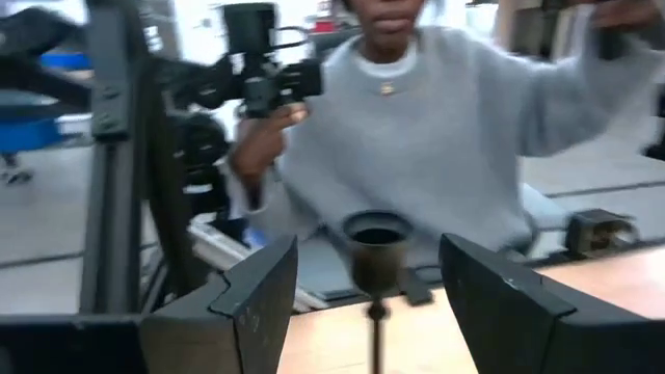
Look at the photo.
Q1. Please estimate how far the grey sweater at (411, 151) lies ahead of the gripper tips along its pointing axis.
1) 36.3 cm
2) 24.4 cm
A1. 1

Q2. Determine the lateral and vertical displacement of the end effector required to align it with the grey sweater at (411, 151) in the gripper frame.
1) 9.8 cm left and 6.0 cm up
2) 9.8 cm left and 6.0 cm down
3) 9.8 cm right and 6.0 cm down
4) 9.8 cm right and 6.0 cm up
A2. 3

